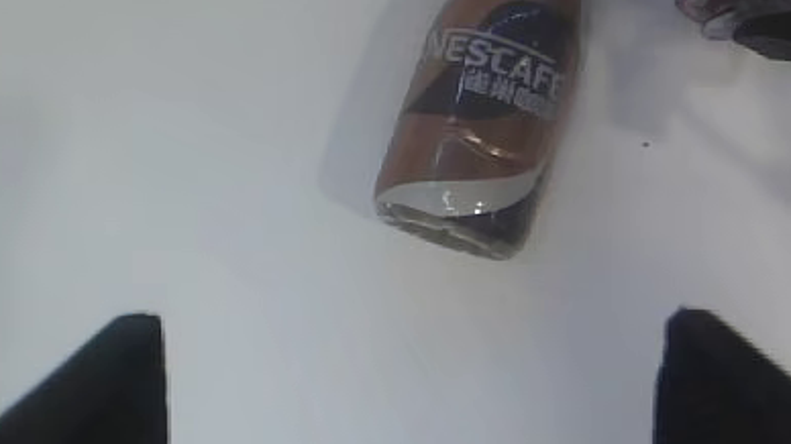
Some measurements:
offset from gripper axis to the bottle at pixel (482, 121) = Right: 0.026 metres, then down: 0.051 metres.
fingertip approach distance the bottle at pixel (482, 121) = 0.218 metres.
